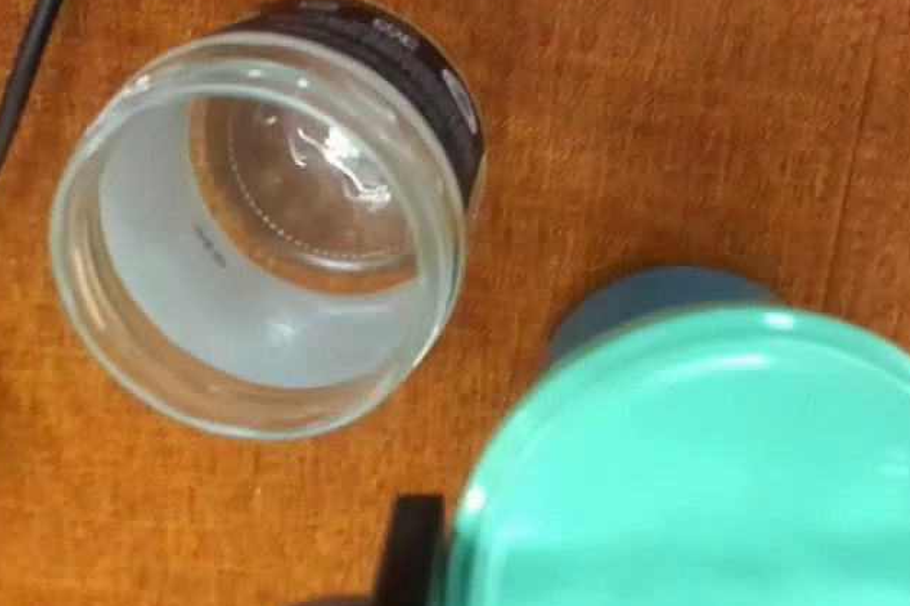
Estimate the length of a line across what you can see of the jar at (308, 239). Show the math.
True span: about 8.4 cm
Edge pixels: (127, 83), (430, 345)
Span in pixels = sqrt((430 - 127)^2 + (345 - 83)^2) = 401 px
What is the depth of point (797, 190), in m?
0.313
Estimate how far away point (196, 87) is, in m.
0.207
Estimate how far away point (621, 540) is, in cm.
14.9
